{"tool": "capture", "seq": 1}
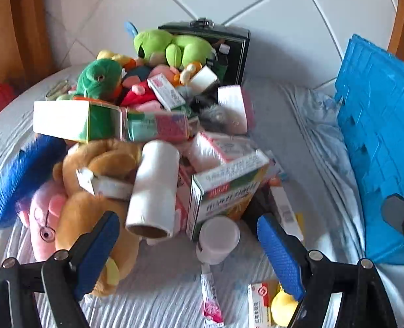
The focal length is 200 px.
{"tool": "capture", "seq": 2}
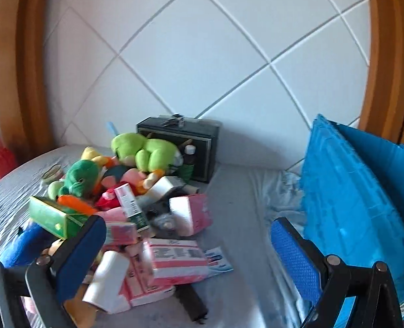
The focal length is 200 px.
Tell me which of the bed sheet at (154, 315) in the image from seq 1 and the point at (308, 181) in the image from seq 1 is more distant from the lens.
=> point at (308, 181) in the image from seq 1
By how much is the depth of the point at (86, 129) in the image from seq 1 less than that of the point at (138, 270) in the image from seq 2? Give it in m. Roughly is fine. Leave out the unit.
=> 0.11
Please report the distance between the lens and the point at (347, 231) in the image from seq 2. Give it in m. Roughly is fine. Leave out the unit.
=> 0.23
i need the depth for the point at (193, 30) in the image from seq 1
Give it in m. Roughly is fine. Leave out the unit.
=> 0.49
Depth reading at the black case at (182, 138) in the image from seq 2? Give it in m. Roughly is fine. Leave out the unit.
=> 0.63
